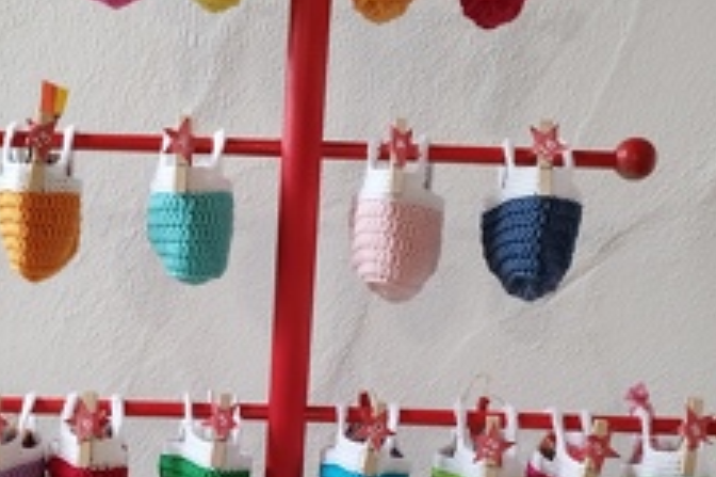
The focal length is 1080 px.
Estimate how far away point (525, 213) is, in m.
0.619
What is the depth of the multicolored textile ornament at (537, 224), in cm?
64.5
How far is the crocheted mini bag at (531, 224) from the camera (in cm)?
64.5
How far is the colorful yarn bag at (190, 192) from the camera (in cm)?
64.7
